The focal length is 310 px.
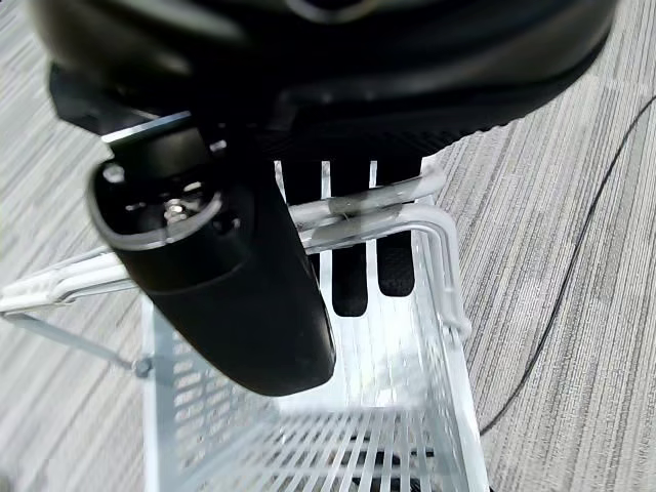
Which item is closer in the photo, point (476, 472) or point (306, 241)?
point (306, 241)

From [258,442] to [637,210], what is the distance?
0.80 meters

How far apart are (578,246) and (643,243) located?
4.42 inches

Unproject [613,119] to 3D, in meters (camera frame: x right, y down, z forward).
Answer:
(0.665, -0.315, 0.708)

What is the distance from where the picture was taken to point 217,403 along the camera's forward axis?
317 millimetres

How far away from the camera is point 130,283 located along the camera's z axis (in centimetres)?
16.0

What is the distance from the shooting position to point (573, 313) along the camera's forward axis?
568 mm

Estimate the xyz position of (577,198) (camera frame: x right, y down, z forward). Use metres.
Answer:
(0.528, -0.120, 0.649)

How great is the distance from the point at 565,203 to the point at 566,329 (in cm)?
26.8

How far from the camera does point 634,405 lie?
1.608 feet

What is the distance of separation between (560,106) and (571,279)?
1.490 ft

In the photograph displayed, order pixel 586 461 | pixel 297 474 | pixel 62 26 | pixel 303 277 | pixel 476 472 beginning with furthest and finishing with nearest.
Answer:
pixel 586 461
pixel 297 474
pixel 476 472
pixel 303 277
pixel 62 26

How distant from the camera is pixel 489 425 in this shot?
51.9 centimetres

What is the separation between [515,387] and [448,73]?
63.2cm

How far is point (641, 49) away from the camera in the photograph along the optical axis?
0.78 meters

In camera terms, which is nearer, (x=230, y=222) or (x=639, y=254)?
(x=230, y=222)

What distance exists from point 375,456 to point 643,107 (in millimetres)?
964

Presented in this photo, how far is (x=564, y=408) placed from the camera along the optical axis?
509 mm

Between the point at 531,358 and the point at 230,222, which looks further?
the point at 531,358

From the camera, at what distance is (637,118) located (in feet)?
2.29

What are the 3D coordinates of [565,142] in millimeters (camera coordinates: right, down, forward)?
(549, -259, 709)

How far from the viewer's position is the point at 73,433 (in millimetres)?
688

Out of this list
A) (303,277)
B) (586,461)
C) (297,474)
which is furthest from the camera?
(586,461)
